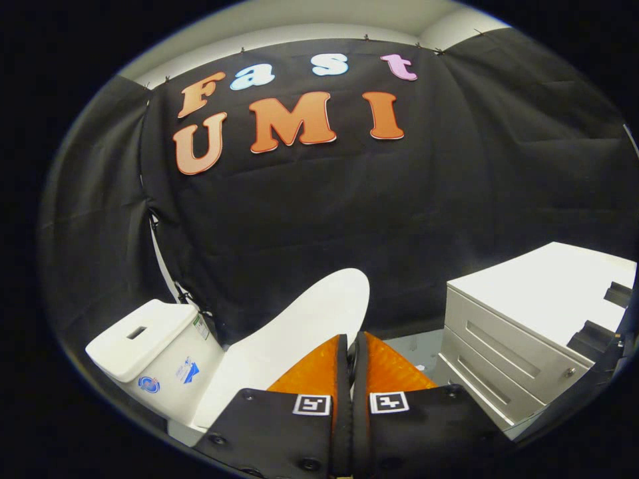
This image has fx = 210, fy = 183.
i need the depth for point (526, 237)
Report lengths in inches.
27.8 inches
Measure how far point (480, 118) and point (273, 197) are from each other. Report lengths in inches.
47.5 inches
From point (411, 315), how far is point (526, 237) in inches?
33.7 inches
Camera-to-point (480, 118) range in inches?
27.6 inches
